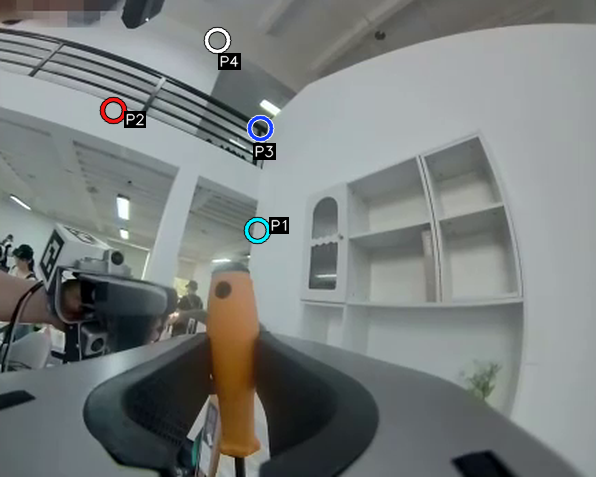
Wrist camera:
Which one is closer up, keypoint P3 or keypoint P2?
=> Keypoint P2.
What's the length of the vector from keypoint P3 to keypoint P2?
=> 1.81 m.
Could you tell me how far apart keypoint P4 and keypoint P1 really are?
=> 3.30 m.
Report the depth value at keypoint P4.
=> 2.44 m.
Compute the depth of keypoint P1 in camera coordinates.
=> 2.13 m.
